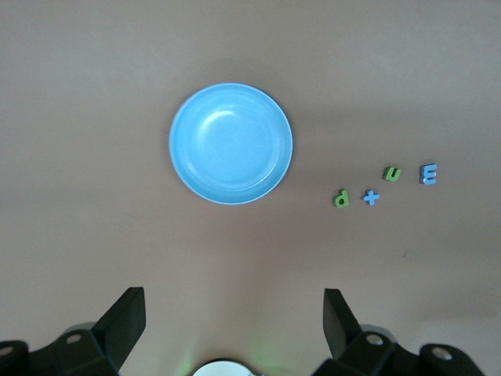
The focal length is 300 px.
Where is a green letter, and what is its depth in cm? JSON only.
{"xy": [341, 201], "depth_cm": 56.5}
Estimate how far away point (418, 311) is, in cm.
66.2
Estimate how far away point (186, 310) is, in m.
0.624
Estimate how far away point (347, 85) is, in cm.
49.9
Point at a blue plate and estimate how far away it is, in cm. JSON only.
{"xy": [230, 142], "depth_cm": 51.2}
